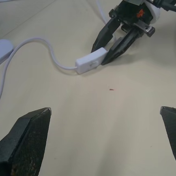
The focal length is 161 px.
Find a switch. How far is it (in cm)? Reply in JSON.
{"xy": [91, 66], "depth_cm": 26.2}
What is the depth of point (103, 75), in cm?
26.1
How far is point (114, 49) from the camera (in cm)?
25.5
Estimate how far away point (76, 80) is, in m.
0.25
